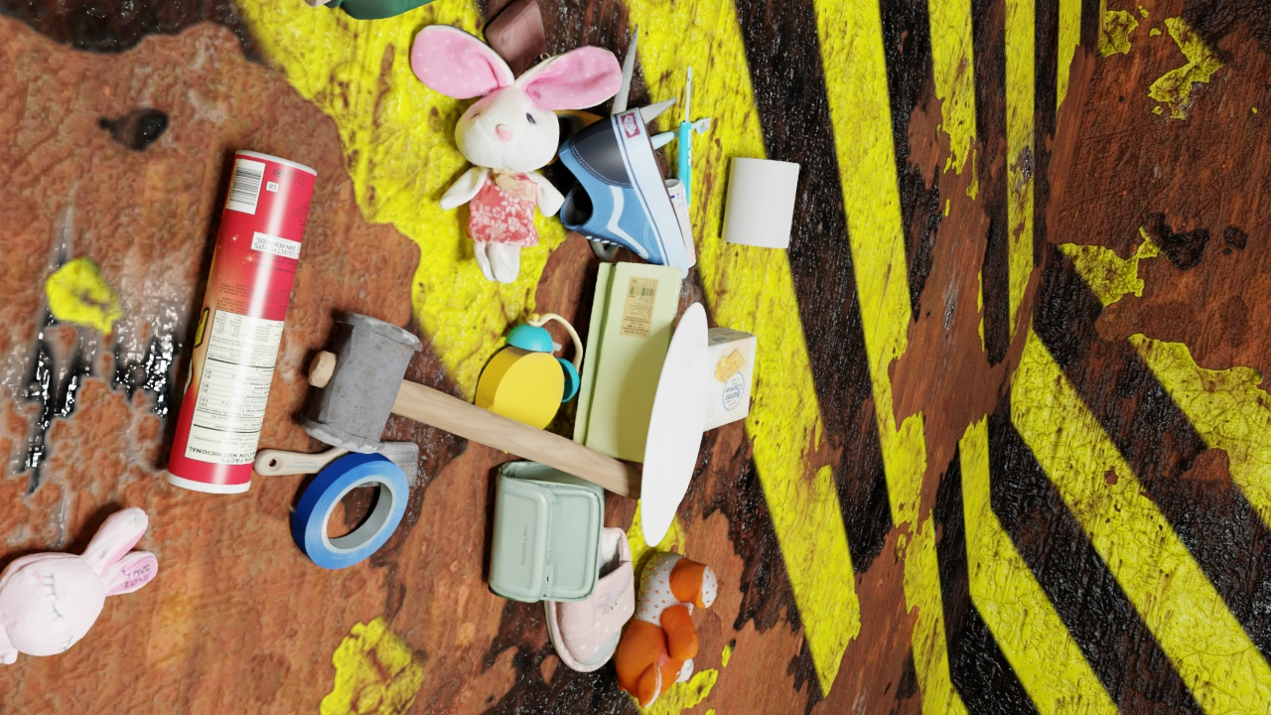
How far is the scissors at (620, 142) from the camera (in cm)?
85.2
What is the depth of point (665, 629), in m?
1.014
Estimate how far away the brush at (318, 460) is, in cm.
70.6
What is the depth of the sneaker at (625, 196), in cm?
84.9
